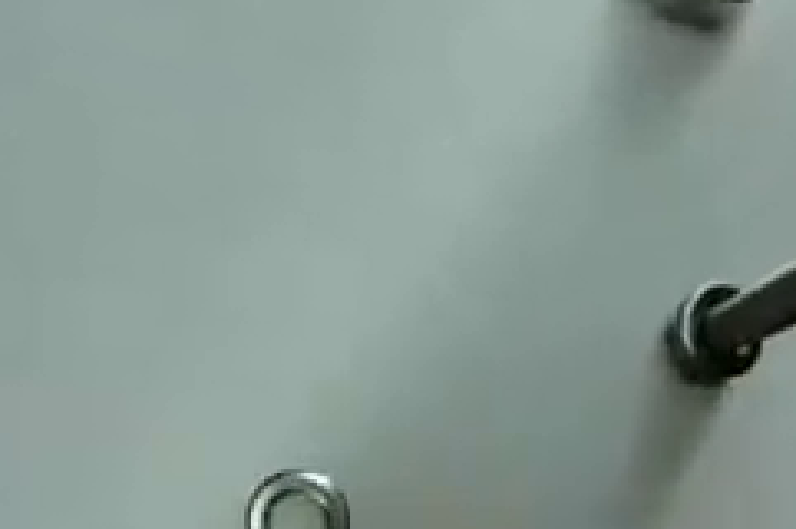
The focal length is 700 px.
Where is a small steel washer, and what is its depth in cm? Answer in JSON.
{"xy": [289, 487], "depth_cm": 13.0}
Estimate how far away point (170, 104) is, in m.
0.155
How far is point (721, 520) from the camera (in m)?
0.122
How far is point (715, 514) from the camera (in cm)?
12.3
